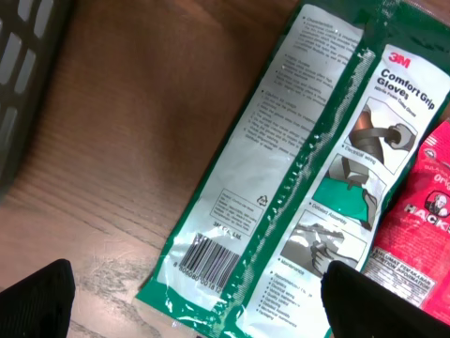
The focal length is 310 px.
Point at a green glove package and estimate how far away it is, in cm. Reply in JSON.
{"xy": [366, 69], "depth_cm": 22.1}
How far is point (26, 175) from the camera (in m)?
0.23
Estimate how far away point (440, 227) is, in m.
0.21
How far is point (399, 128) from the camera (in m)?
0.22
